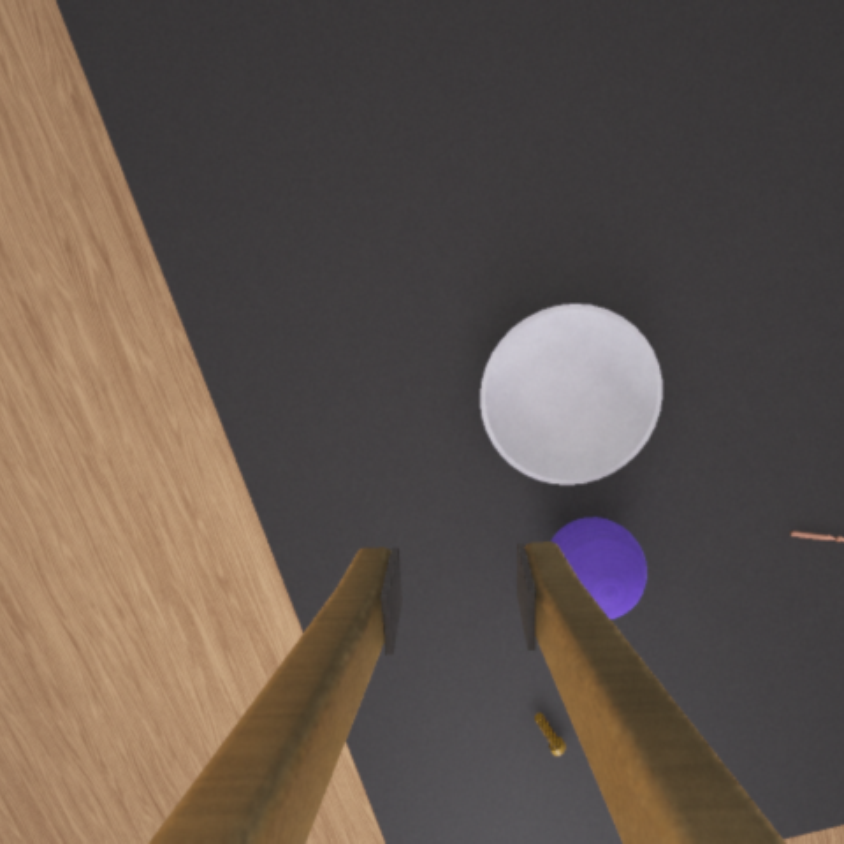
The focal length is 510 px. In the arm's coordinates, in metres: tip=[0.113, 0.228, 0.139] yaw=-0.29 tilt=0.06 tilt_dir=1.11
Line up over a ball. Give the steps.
Ball: at (605, 561)
Spot straight below the gripper: (454, 402)
Offset right in the image ~ 0.090 m
Offset up in the image ~ -0.091 m
Image right, in the arm's axes = (cos(yaw), sin(yaw)) = (cos(-0.29), sin(-0.29)) = (0.958, -0.286)
Image up, in the arm's axes = (-sin(yaw), cos(yaw)) = (0.286, 0.958)
Move = offset right * image right + offset up * image up = 0.090 * (0.958, -0.286) + (-0.091) * (0.286, 0.958) = (0.060, -0.113) m
Target = tip + move = (0.113, 0.228) + (0.060, -0.113) = (0.173, 0.115) m
Distance to move = sqrt(0.060**2 + (-0.113)**2) = 0.128 m
Lined up to begin with (within 0.02 m)? 0.128 >= 0.02, so no
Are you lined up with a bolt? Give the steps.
Bolt: at (552, 739)
Spot straight below the gripper: (454, 402)
Offset right in the image ~ 0.069 m
Offset up in the image ~ -0.270 m
Image right, in the arm's axes = (cos(yaw), sin(yaw)) = (cos(-0.29), sin(-0.29)) = (0.958, -0.286)
Image up, in the arm's axes = (-sin(yaw), cos(yaw)) = (0.286, 0.958)
Move = offset right * image right + offset up * image up = 0.069 * (0.958, -0.286) + (-0.270) * (0.286, 0.958) = (-0.011, -0.278) m
Target = tip + move = (0.113, 0.228) + (-0.011, -0.278) = (0.102, -0.050) m
Distance to move = sqrt((-0.011)**2 + (-0.278)**2) = 0.278 m
Lined up (within 0.02 m)? 0.278 >= 0.02, so no
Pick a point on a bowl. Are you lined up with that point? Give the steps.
Bowl: at (570, 394)
Spot straight below the gripper: (454, 402)
Offset right in the image ~ 0.080 m
Offset up in the image ~ 0.003 m
Image right, in the arm's axes = (cos(yaw), sin(yaw)) = (cos(-0.29), sin(-0.29)) = (0.958, -0.286)
Image up, in the arm's axes = (-sin(yaw), cos(yaw)) = (0.286, 0.958)
Move = offset right * image right + offset up * image up = 0.080 * (0.958, -0.286) + 0.003 * (0.286, 0.958) = (0.077, -0.020) m
Target = tip + move = (0.113, 0.228) + (0.077, -0.020) = (0.190, 0.208) m
Distance to move = sqrt(0.077**2 + (-0.020)**2) = 0.080 m
Lined up (within 0.02 m)? 0.080 >= 0.02, so no
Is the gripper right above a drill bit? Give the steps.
Drill bit: at (827, 537)
Spot straight below the gripper: (454, 402)
Offset right in the image ~ 0.271 m
Offset up in the image ~ -0.109 m
Image right, in the arm's axes = (cos(yaw), sin(yaw)) = (cos(-0.29), sin(-0.29)) = (0.958, -0.286)
Image up, in the arm's axes = (-sin(yaw), cos(yaw)) = (0.286, 0.958)
Move = offset right * image right + offset up * image up = 0.271 * (0.958, -0.286) + (-0.109) * (0.286, 0.958) = (0.228, -0.182) m
Target = tip + move = (0.113, 0.228) + (0.228, -0.182) = (0.341, 0.046) m
Distance to move = sqrt(0.228**2 + (-0.182)**2) = 0.292 m
Lined up (within 0.02 m)? 0.292 >= 0.02, so no
